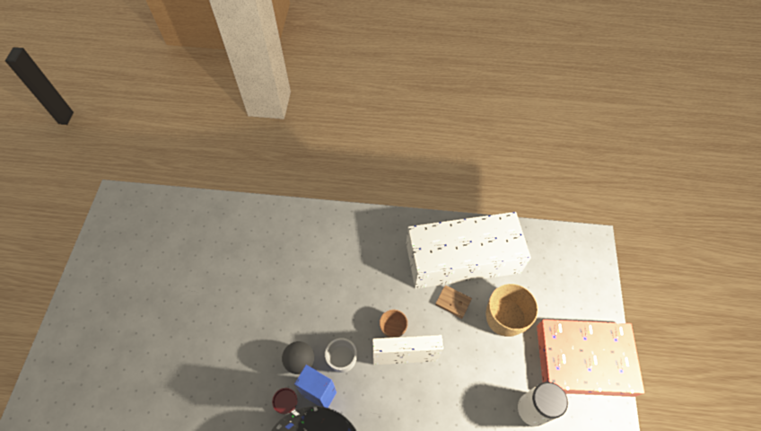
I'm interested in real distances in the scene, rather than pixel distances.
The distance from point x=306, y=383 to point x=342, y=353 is 16.4 centimeters.
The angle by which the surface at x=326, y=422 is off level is 50 degrees.
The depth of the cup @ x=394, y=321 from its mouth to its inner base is 3.8 centimeters.
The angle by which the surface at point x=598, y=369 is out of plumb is 90 degrees.
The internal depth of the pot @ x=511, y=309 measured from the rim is 7.6 centimeters.
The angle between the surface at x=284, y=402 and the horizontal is 0 degrees.
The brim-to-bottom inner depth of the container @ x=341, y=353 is 4.3 centimeters.
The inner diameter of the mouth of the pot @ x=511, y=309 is 9.8 centimeters.
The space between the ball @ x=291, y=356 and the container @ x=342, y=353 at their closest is 2.5 centimeters.
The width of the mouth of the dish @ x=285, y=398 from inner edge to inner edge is 4.8 centimeters.
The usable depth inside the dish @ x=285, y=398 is 1.0 centimeters.
